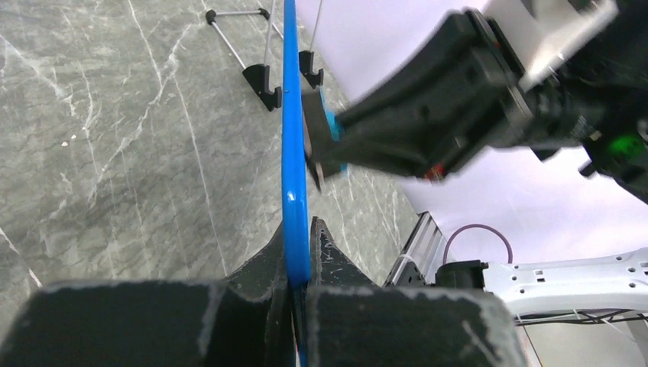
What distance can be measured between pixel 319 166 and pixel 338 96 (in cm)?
48.4

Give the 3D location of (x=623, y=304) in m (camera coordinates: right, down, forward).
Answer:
(0.348, 0.138, 0.379)

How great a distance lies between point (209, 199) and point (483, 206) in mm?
589

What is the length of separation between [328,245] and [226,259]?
0.916 ft

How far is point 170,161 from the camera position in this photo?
0.353 meters

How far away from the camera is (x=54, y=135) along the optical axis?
283 millimetres

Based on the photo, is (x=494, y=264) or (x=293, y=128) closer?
(x=293, y=128)

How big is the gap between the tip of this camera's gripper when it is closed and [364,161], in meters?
0.103

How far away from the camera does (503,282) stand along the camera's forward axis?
0.435 metres

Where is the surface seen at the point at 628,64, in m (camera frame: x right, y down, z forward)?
(0.184, -0.073, 0.197)

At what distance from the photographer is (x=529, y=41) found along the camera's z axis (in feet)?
0.561

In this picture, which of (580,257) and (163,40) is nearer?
(163,40)

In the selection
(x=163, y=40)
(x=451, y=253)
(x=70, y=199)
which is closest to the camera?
(x=70, y=199)

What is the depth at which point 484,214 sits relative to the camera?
0.722 metres

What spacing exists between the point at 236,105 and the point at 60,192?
9.54 inches

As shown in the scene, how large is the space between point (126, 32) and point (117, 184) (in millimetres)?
192

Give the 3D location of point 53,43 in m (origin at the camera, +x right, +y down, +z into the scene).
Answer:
(-0.258, -0.135, 0.312)

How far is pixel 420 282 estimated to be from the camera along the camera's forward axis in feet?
2.019

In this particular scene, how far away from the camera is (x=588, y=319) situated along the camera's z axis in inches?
25.81

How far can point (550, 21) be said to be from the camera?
161 mm

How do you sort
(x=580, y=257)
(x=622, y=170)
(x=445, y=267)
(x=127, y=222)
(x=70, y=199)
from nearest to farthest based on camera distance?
(x=622, y=170) → (x=70, y=199) → (x=127, y=222) → (x=445, y=267) → (x=580, y=257)

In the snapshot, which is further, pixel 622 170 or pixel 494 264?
pixel 494 264

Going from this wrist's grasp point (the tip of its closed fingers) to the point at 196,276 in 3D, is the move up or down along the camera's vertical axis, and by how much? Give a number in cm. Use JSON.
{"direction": "down", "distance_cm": 7.3}

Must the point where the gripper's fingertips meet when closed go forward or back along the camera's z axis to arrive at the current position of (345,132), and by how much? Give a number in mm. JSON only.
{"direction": "forward", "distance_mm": 73}

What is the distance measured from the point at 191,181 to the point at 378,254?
1.118 ft

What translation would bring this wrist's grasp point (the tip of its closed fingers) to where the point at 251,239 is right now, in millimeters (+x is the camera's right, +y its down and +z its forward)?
(-79, 46, 241)

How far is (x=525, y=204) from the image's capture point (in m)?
0.671
